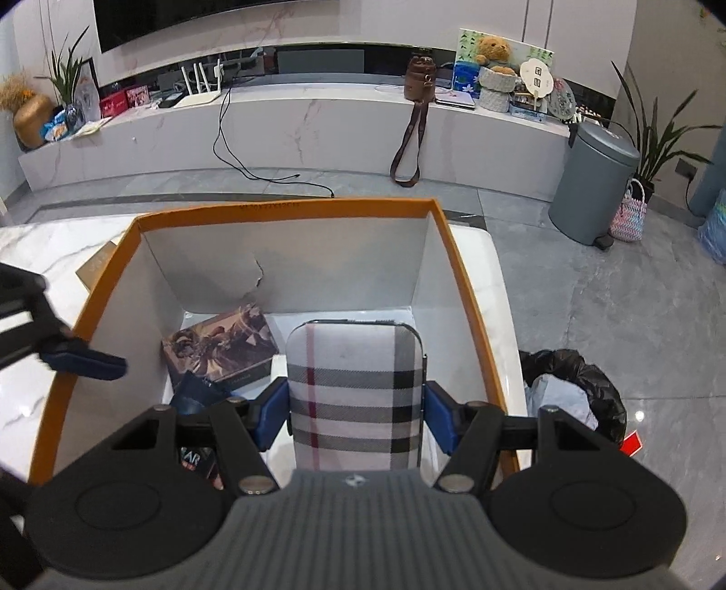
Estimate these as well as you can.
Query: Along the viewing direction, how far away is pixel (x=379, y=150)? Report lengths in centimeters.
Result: It's roughly 114.4 centimetres from the lens.
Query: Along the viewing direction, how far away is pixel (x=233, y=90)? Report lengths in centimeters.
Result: It's roughly 113.1 centimetres from the lens.
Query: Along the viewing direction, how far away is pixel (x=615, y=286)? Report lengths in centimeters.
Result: It's roughly 87.9 centimetres from the lens.
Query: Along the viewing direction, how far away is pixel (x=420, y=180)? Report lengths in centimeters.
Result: It's roughly 120.1 centimetres from the lens.
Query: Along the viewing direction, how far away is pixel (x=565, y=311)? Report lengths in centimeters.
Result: It's roughly 81.7 centimetres from the lens.
